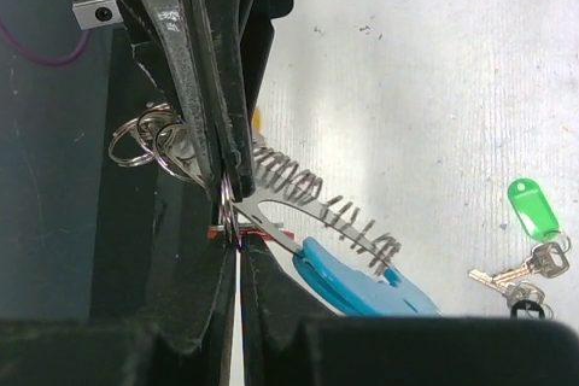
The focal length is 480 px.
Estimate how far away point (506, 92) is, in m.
0.371
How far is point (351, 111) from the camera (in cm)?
41.5
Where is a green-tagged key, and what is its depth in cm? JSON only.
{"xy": [532, 209], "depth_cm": 35.5}
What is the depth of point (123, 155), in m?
0.496
